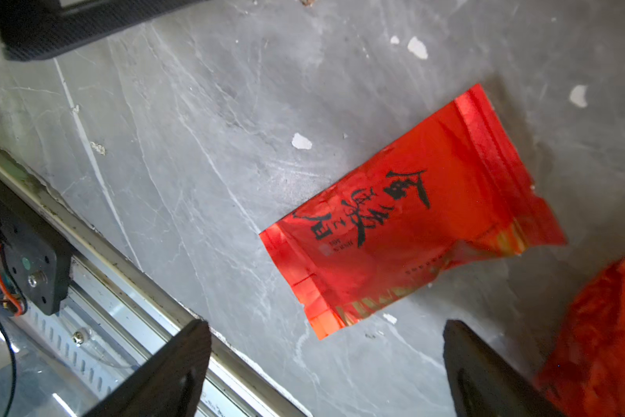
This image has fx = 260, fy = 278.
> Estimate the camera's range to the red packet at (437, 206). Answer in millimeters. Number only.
104
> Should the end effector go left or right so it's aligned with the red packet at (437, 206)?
right
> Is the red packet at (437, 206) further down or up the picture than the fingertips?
up
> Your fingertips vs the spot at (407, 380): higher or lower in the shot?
higher
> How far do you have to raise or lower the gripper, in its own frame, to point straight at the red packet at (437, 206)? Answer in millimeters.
34 up
